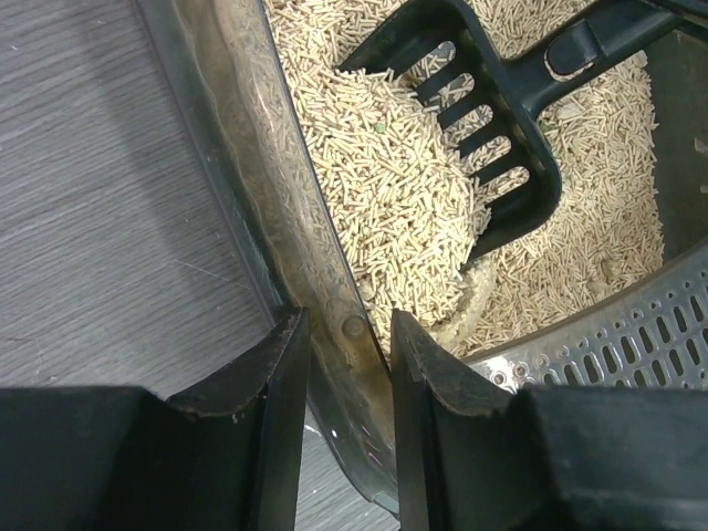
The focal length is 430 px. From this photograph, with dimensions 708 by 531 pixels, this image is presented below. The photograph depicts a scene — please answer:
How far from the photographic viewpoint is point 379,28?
0.577 feet

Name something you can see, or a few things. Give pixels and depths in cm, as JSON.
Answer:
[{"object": "perforated metal rail", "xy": [618, 343], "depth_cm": 17.8}]

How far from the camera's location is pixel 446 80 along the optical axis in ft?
0.606

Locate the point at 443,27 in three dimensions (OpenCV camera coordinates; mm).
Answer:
(35, -96, 171)

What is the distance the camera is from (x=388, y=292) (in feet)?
0.626

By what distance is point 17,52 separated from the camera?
180 millimetres

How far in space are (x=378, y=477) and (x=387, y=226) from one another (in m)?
0.100

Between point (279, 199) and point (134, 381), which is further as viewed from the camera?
point (134, 381)

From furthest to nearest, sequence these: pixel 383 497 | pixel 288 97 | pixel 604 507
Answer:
pixel 383 497, pixel 288 97, pixel 604 507

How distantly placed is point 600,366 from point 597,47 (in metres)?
0.121

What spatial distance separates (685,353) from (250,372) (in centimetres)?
19.1

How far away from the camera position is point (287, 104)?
122 mm

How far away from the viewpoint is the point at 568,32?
149 millimetres

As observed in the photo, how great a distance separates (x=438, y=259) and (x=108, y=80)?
6.55 inches

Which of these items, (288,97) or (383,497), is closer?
(288,97)

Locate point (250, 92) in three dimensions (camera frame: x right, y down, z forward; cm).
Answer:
(-2.9, -4.8, 11.9)

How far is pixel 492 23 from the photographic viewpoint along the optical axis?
0.217m

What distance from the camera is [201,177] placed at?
20.1cm
